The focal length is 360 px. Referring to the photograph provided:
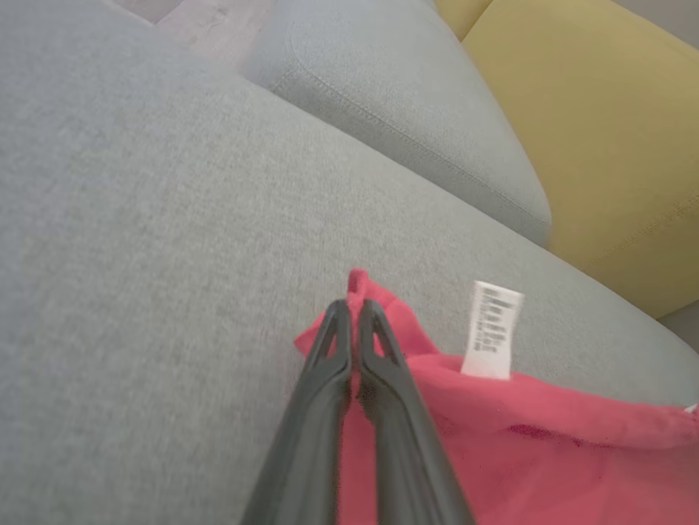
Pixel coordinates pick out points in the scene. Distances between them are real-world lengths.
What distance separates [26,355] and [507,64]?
4.060ft

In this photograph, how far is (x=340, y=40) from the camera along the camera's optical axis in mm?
510

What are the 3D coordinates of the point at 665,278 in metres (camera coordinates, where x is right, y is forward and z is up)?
(0.568, 0.625, -0.029)

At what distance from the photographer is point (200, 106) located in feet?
0.726

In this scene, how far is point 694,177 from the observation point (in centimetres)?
52.8

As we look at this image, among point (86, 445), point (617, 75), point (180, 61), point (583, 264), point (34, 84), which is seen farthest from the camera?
point (617, 75)

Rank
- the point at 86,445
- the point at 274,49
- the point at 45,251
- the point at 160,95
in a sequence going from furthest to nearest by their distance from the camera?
the point at 274,49 → the point at 160,95 → the point at 45,251 → the point at 86,445

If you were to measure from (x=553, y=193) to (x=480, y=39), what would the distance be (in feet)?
2.599

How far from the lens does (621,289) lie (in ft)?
2.131

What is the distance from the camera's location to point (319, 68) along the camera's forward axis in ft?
1.506

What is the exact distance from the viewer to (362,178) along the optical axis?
27.2 centimetres

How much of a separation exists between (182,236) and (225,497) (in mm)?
101

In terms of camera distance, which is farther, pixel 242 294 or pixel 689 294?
pixel 689 294

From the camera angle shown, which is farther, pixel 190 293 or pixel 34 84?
pixel 34 84

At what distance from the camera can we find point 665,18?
1.009 metres

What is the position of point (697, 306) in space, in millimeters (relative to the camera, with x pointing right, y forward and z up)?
(709, 697, -88)

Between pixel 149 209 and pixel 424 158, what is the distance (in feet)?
1.397

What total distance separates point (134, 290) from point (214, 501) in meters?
0.076

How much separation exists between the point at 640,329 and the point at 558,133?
1.720ft

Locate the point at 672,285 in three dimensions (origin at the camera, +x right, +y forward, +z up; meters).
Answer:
(0.596, 0.640, -0.042)

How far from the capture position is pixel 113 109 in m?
0.182

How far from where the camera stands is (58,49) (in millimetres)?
192

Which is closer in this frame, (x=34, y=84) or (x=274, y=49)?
(x=34, y=84)
